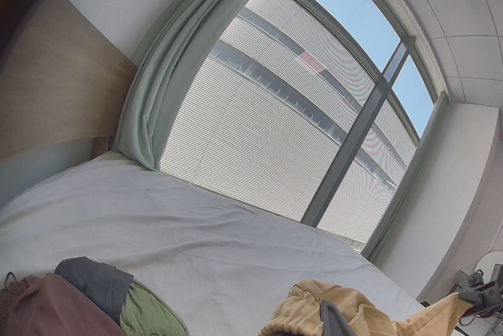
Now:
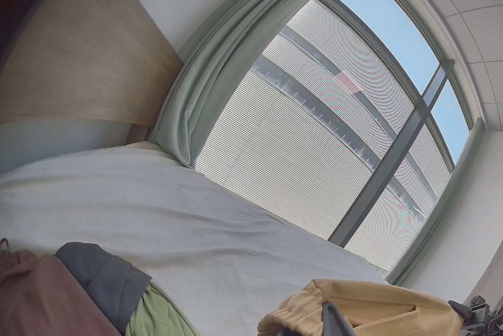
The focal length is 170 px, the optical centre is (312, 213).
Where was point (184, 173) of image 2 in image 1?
[150, 177]
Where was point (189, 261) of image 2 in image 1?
[164, 258]
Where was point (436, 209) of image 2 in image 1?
[404, 181]
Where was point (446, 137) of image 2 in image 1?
[408, 111]
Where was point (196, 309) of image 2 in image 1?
[174, 297]
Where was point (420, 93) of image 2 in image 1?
[380, 70]
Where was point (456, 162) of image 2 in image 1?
[421, 135]
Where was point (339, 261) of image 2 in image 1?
[310, 240]
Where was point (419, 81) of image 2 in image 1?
[379, 59]
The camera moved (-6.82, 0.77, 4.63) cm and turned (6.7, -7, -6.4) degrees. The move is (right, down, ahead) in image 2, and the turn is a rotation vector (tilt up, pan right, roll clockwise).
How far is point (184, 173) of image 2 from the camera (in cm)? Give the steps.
Same point in image 1: (150, 177)
Lens distortion: too large to triangulate
Depth by eye ≈ 70.2 cm
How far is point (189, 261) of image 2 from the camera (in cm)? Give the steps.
Same point in image 1: (164, 258)
Lens distortion: too large to triangulate
Depth by eye ≈ 31.1 cm
